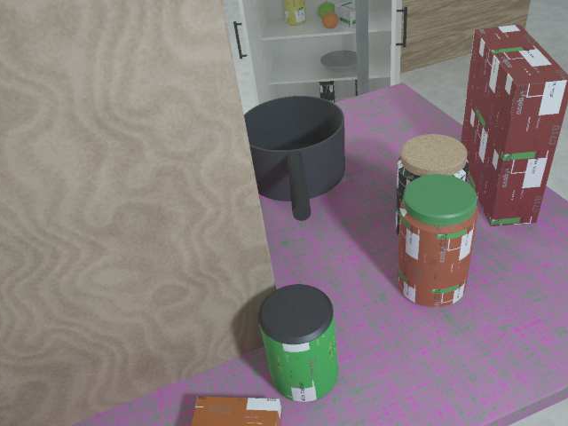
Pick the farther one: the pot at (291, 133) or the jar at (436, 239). That would be the pot.
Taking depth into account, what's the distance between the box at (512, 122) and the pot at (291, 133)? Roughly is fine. It's about 16 inches.
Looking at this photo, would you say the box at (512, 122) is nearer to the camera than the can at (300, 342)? no
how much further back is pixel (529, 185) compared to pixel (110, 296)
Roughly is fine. Estimated 8 inches.
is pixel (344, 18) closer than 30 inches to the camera no
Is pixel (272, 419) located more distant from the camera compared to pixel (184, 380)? no
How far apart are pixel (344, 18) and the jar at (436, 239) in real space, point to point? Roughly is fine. Estimated: 70 inches.
